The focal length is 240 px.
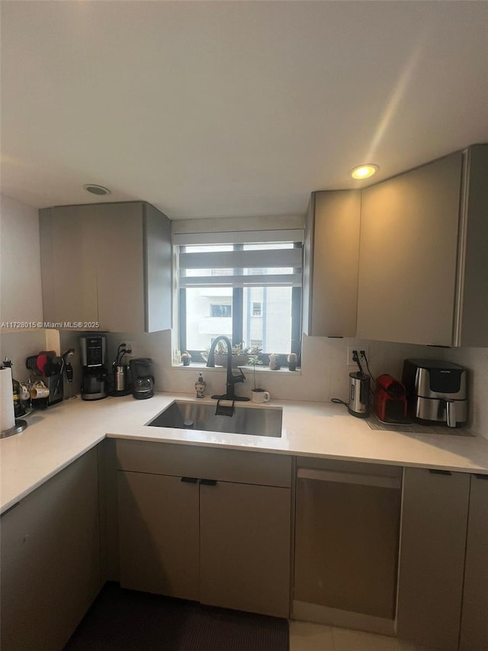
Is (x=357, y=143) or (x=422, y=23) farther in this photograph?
(x=357, y=143)

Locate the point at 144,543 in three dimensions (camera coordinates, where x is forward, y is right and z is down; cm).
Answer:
(125, -52, 113)

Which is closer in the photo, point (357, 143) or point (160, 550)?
point (357, 143)

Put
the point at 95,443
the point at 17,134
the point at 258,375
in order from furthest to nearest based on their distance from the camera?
1. the point at 258,375
2. the point at 95,443
3. the point at 17,134

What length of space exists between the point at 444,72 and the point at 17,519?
6.49 ft

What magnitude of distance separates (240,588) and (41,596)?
851mm

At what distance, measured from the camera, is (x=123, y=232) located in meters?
1.53

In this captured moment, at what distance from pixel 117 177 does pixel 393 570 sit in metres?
2.31

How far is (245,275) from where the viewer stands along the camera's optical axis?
1.86 metres

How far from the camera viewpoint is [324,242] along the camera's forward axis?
4.48 ft

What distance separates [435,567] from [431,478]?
39cm

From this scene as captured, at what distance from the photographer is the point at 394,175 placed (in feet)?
3.93

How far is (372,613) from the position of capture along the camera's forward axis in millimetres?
1126

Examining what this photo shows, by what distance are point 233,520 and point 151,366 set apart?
3.75 feet

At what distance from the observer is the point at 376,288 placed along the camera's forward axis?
1.28 meters

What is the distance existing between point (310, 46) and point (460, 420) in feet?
5.61

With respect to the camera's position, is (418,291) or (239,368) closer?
(418,291)

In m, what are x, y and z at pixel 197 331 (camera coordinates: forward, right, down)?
(2.05, -0.40, 0.05)

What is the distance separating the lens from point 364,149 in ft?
3.29

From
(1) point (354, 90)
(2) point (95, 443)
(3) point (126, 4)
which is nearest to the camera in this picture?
(3) point (126, 4)

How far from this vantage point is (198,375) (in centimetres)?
187

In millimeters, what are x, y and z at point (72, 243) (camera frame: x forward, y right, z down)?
(1577, -1126, -539)

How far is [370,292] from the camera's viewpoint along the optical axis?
1303mm
